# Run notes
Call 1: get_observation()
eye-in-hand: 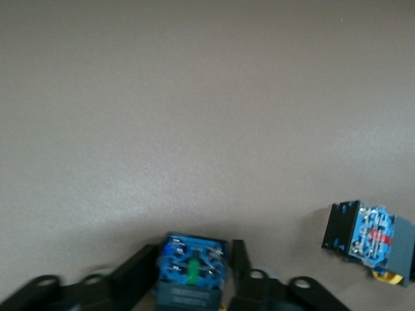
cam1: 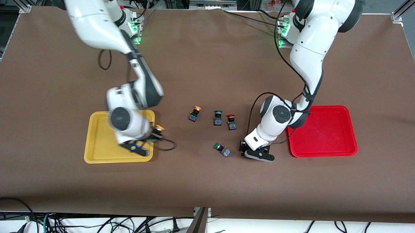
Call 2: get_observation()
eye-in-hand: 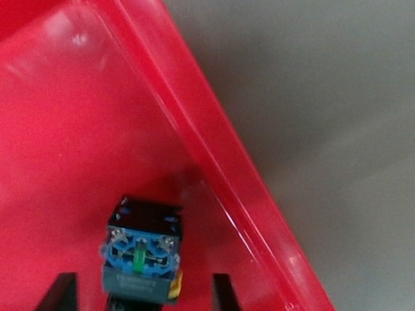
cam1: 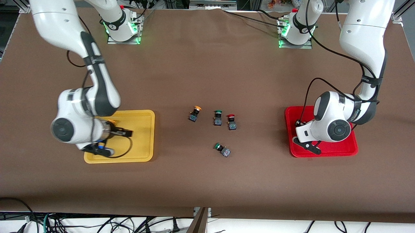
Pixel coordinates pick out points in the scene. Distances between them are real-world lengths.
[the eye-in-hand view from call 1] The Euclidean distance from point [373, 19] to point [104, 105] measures 23 cm.
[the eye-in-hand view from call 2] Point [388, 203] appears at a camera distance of 23 cm.
